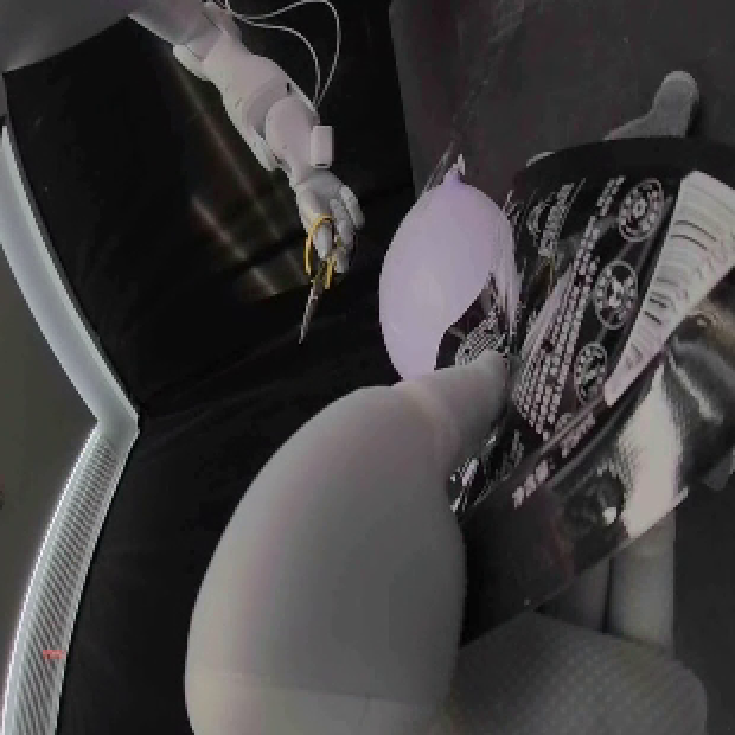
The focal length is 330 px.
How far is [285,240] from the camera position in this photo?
138.1 cm

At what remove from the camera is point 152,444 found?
1.425 m

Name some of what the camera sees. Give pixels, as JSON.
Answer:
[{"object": "packet", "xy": [612, 342]}]

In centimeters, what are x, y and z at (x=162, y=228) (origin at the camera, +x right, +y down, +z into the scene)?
(-89.1, -49.9, 125.4)

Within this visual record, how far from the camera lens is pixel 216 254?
135.8 cm

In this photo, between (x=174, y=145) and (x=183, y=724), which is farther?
(x=174, y=145)

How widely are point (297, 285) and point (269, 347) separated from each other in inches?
11.34

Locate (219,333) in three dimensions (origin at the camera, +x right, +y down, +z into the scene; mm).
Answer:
(-724, -150, 1526)

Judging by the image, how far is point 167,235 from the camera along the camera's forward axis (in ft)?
4.171

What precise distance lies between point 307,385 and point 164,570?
2.569 feet

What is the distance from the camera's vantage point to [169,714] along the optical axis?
0.578 m

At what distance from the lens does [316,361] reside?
1.424 meters

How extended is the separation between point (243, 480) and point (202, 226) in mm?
864

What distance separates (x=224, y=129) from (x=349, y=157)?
0.511m

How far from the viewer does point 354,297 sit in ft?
4.956

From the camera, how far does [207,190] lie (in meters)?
1.233

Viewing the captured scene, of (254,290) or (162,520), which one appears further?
(254,290)

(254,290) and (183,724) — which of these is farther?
(254,290)
